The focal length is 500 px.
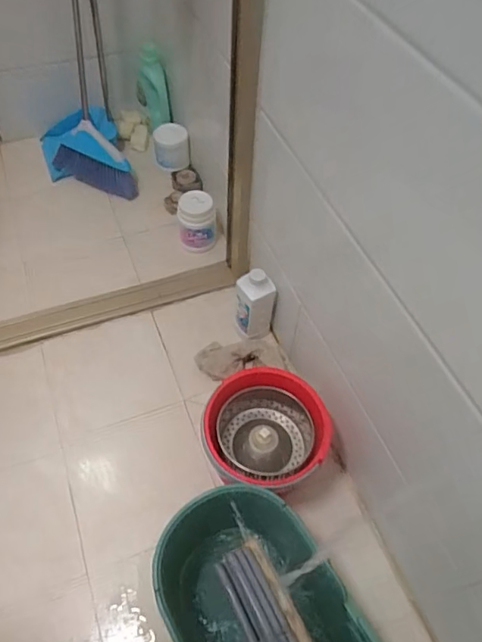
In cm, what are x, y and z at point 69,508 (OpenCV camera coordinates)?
(-36.3, 39.7, 106.6)

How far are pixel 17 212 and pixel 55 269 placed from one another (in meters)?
0.21

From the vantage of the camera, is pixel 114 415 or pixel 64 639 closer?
pixel 64 639

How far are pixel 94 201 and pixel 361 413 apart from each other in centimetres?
103.2

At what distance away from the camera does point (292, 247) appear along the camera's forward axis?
1.20 meters

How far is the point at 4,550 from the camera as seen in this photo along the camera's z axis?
100.5 centimetres

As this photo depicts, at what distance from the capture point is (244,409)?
3.614ft

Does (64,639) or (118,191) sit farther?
(118,191)

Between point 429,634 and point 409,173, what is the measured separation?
933 mm

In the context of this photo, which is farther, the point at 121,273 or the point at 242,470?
the point at 121,273

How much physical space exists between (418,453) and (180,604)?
55.0 cm

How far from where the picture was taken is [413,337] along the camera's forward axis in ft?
3.40

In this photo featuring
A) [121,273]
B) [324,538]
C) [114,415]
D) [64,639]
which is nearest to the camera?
[64,639]

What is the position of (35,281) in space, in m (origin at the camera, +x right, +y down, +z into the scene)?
(-0.642, -0.124, 1.573)

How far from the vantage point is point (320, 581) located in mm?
793

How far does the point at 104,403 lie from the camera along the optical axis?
1.21 meters

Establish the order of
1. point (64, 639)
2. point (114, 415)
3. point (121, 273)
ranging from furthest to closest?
point (121, 273)
point (114, 415)
point (64, 639)

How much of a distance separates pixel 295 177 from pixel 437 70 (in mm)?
356

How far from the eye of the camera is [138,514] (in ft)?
3.48

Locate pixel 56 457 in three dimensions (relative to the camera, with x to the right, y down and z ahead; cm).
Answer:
(-41.2, 30.5, 112.4)

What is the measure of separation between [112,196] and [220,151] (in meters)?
0.38

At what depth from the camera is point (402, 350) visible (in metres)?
1.05

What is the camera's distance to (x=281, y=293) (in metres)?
1.23
